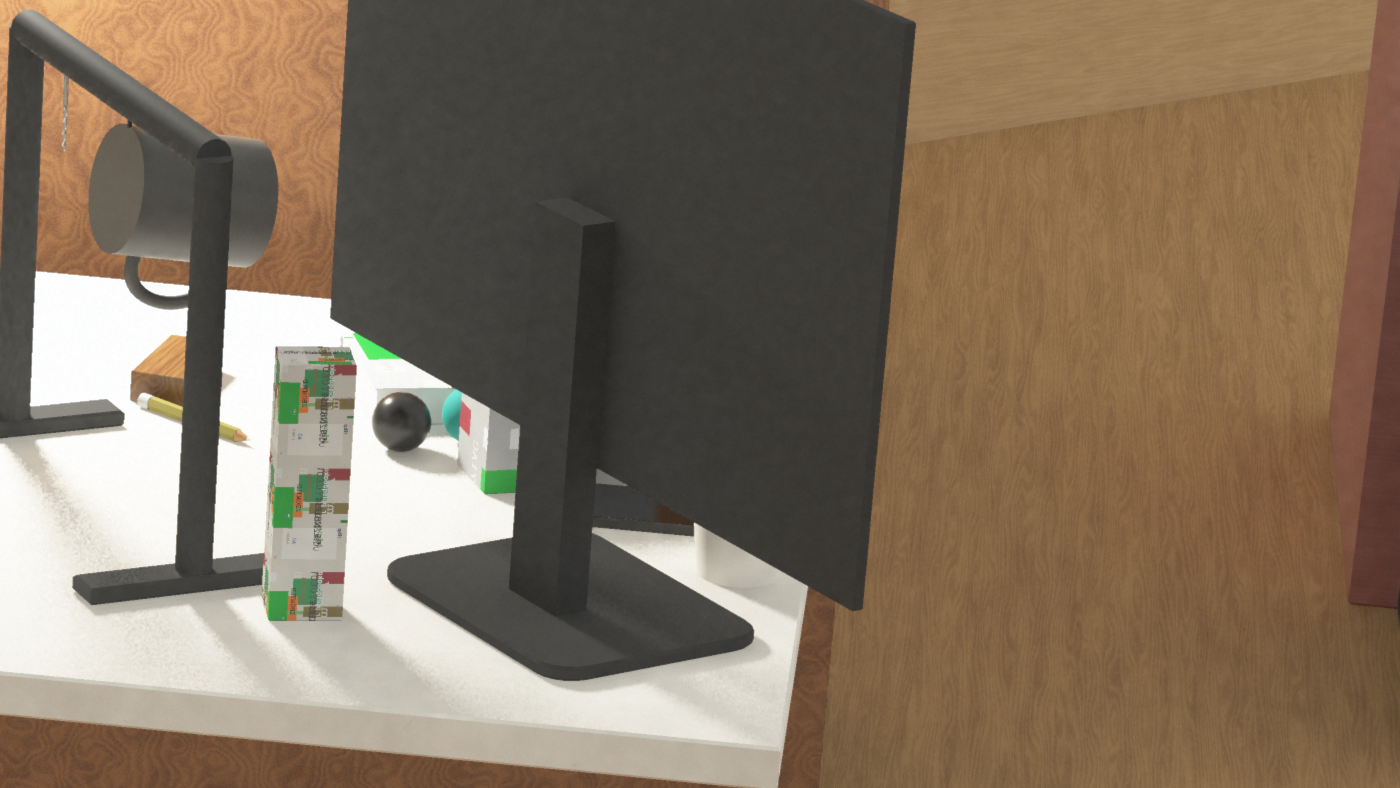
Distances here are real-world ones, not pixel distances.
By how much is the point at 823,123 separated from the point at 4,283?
2.513 ft

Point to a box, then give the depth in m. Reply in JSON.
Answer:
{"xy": [309, 483], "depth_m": 3.708}

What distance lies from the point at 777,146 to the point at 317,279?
3.436 ft

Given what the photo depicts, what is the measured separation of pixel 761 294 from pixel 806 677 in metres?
1.07

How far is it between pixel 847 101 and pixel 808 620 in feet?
3.84

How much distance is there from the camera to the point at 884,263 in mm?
3454

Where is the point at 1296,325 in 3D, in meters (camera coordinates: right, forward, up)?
(0.755, 7.223, 0.087)

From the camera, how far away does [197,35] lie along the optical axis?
4455 millimetres

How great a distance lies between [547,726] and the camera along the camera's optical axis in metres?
3.60

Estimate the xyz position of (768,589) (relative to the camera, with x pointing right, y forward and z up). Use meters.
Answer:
(0.046, 3.859, -0.132)

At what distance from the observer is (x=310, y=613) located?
373.8cm

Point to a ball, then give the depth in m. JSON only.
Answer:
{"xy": [401, 421], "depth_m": 4.038}

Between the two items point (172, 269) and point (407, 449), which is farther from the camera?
point (172, 269)

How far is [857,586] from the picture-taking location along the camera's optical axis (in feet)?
11.56

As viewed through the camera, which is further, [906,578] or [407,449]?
[906,578]

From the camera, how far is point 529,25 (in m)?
3.73

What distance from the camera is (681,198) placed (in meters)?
3.62

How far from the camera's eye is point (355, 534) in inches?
153.50

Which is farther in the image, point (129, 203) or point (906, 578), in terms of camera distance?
point (906, 578)
